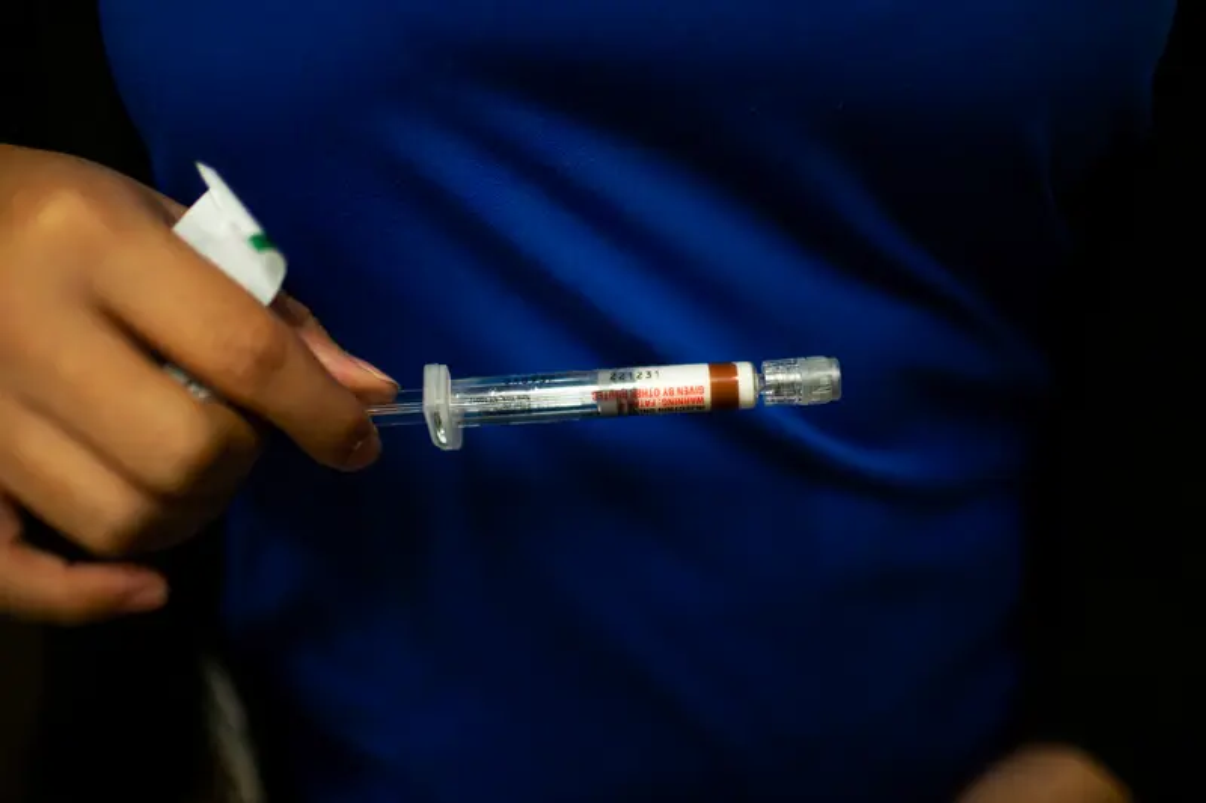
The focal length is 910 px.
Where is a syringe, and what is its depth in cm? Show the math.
Location: (605, 393)
Endpoints: (370, 412), (840, 375)
Size in pixels = √((840 − 370)² + (412 − 375)²) = 471 px
True size ≈ 10.6 cm
Distance from the camera = focal length × true size ÷ size in pixels = 910 × 10.6 ÷ 471 = 20.5 cm
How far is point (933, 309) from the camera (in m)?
0.213
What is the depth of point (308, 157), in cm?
19.1
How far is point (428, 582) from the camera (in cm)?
22.9
